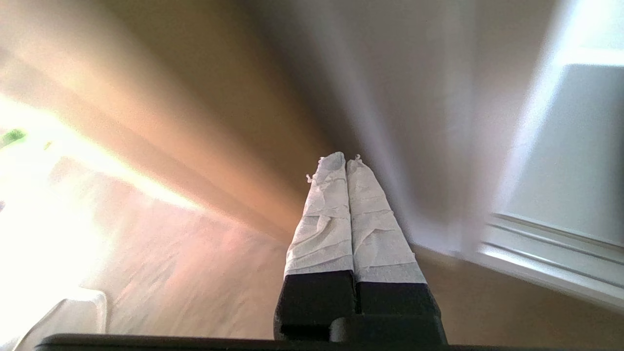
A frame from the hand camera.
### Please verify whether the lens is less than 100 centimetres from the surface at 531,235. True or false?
true

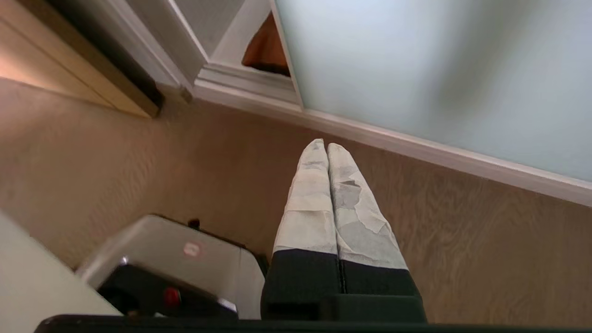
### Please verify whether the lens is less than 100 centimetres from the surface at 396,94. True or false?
true

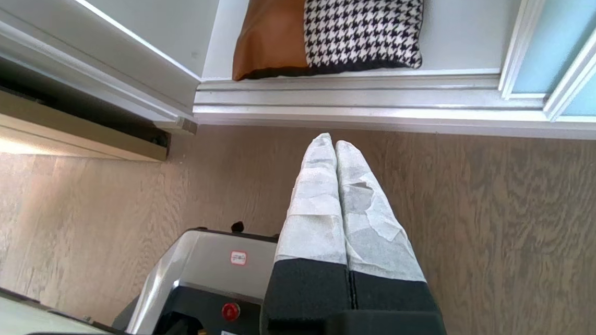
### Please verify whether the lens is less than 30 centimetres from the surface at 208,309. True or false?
false

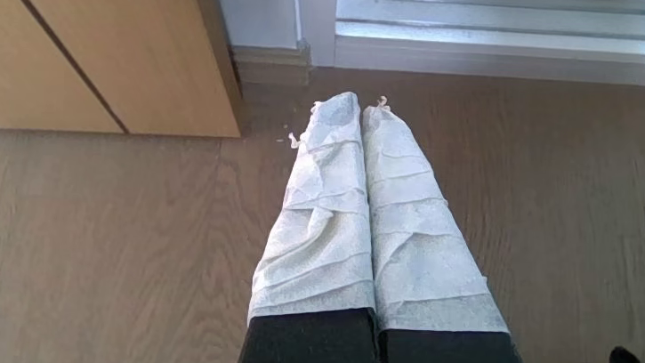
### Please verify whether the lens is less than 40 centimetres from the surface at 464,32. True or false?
false

